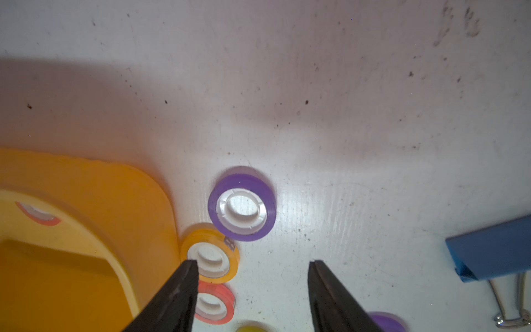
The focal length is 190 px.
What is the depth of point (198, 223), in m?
0.162
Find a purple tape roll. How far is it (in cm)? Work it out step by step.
Location: (240, 227)
Edges: (208, 207), (275, 207)
Apparent size = 275 - 208 = 67 px
Physical size: about 5.2 cm
Distance = focal length * physical size / apparent size = 190 * 5.2 / 67 = 14.7 cm
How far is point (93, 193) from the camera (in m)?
0.109
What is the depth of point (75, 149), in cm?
15.1
